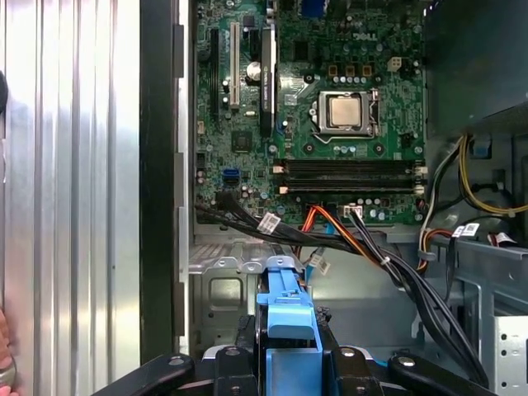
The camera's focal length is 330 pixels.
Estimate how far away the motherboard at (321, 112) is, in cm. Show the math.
Real size ≈ 24.4 cm
Edge pixels: (197, 112), (423, 112)
Size in pixels = 423 − 197 = 226 px
Distance = focal length × real size / size in pixels = 330 × 24.4 / 226 = 35.6 cm
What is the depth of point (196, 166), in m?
0.339
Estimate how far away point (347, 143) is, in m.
0.350
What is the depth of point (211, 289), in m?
0.355
